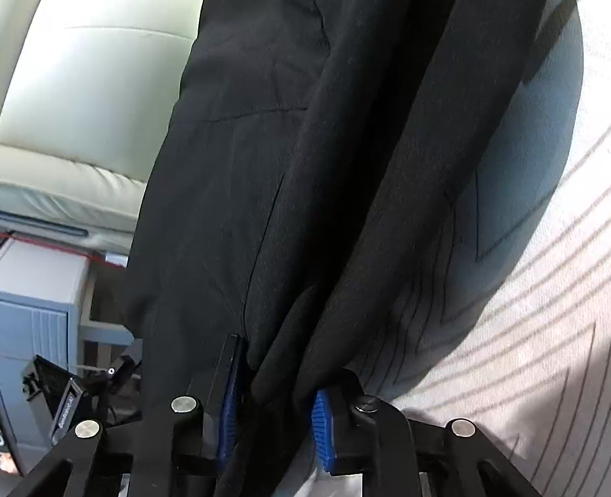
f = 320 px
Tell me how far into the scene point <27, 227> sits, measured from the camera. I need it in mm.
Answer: 406 mm
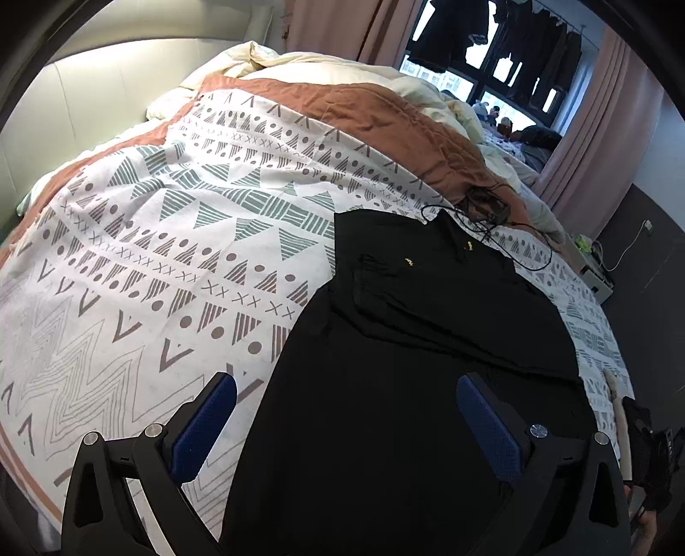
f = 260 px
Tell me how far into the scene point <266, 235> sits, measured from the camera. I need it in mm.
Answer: 407 mm
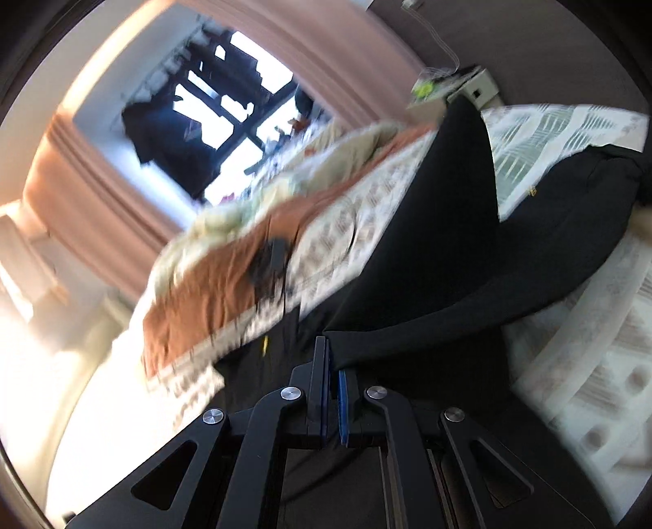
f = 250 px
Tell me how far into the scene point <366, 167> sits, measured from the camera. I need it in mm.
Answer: 780 mm
